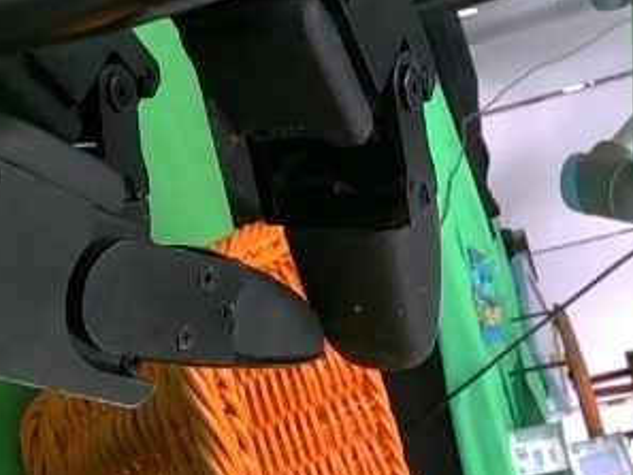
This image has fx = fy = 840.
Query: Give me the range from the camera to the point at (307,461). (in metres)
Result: Its depth is about 0.41 metres.
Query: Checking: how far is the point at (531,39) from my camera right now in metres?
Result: Roughly 1.89 metres from the viewpoint.
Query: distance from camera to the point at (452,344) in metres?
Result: 0.87 metres.
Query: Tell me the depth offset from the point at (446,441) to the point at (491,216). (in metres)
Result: Close to 0.50 metres.
